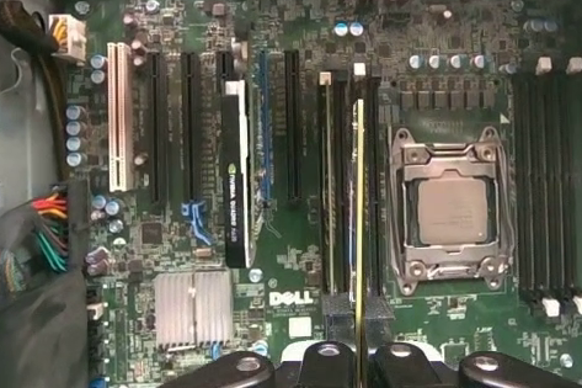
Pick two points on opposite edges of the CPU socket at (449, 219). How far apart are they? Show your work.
Real size ≈ 8.3 cm
Opposite edges: (445, 143), (453, 278)
Size in pixels = √((453 - 445)² + (278 - 143)²) = 135 px
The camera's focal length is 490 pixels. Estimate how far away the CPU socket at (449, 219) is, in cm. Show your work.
Distance from the camera = focal length × real size / size in pixels = 490 × 8.3 / 135 = 30.1 cm
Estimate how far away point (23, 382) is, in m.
0.204
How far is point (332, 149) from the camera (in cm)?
29.7
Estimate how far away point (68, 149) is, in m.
0.284
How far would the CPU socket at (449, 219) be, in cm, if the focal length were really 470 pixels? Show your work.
Distance from the camera = focal length × real size / size in pixels = 470 × 8.3 / 135 = 28.9 cm
